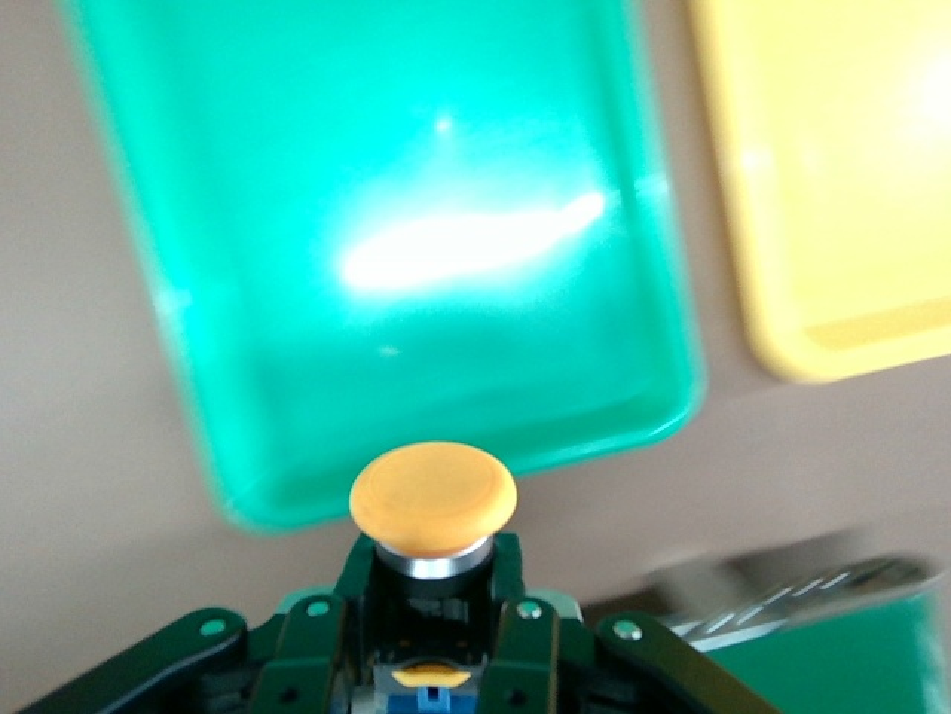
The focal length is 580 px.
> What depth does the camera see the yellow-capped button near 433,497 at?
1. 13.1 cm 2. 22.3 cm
1
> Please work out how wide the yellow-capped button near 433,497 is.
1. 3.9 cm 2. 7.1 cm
1
